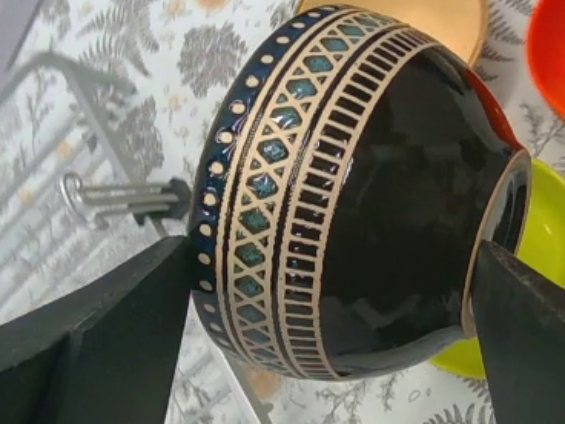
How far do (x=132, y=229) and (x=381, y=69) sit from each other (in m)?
0.374

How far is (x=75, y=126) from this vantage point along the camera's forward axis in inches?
20.44

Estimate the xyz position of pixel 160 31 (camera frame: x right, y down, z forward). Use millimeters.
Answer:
(-97, -144, 484)

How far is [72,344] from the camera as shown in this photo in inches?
3.55

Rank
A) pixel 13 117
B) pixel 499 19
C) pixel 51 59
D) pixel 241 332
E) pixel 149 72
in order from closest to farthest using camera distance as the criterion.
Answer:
1. pixel 241 332
2. pixel 499 19
3. pixel 51 59
4. pixel 149 72
5. pixel 13 117

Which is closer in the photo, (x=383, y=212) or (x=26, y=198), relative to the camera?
(x=383, y=212)

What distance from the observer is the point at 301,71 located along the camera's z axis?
0.128 m

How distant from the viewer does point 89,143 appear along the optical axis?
509mm

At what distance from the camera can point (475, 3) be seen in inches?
11.78

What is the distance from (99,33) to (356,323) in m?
0.456

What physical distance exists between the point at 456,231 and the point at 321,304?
0.033m

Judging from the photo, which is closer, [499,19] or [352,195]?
[352,195]

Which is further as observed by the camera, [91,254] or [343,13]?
[91,254]

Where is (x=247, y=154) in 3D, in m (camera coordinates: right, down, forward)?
(-0.007, -0.012, 0.126)

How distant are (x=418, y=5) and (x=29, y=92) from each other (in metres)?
0.368

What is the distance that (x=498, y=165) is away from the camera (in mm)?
132

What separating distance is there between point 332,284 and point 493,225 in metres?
0.040

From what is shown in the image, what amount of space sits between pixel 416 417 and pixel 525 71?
21.0 cm

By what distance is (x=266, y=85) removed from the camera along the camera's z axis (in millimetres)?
129

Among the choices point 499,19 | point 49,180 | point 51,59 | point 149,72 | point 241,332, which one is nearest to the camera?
point 241,332

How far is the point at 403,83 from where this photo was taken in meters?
0.128

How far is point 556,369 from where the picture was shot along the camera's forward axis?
0.289ft

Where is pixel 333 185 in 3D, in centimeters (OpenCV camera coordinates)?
(1.1, -0.6, 12.2)
